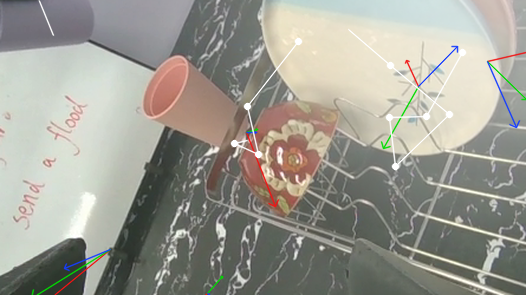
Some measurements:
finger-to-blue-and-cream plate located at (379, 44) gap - 28.1 cm
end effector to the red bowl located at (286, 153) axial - 19.8 cm
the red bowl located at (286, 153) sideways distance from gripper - 6.2 cm to the right
